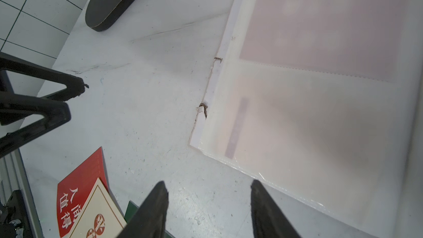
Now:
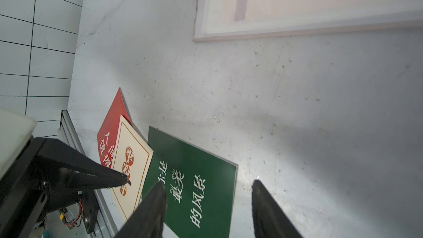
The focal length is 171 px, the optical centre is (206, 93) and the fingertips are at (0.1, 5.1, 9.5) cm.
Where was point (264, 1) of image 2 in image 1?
[248, 154]
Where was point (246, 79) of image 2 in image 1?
[226, 198]
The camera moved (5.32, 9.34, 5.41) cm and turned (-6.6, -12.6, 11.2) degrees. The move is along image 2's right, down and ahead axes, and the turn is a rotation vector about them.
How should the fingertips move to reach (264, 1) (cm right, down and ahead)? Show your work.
Match in image 1: (248, 154)
Lens distortion: small, but non-square pixels can throw off triangulation
Estimated depth ≈ 13.3 cm
Right of the camera ≈ 4.5 cm
Down from the camera ≈ -6.7 cm
Offset = (right, down, depth) − fingertips = (4.5, -6.7, 13.3) − (0.1, 5.1, 9.5) = (4.4, -11.8, 3.8) cm
If I closed now, would that point be between the fingertips? no
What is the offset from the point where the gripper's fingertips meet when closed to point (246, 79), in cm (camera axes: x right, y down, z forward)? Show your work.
Match in image 1: (226, 198)
Lens distortion: small, but non-square pixels can throw off triangulation
Estimated depth ≈ 14.8 cm
Right of the camera = (x − centre x) × depth ÷ focal length = (246 − 206) × 14.8 ÷ 171 = 3.5 cm
Down from the camera = (y − centre y) × depth ÷ focal length = (79 − 93) × 14.8 ÷ 171 = -1.2 cm
Offset = (right, down, depth) − fingertips = (3.5, -1.2, 14.8) − (0.1, 5.1, 9.5) = (3.4, -6.3, 5.3) cm
If I closed now, would that point be between the fingertips? no
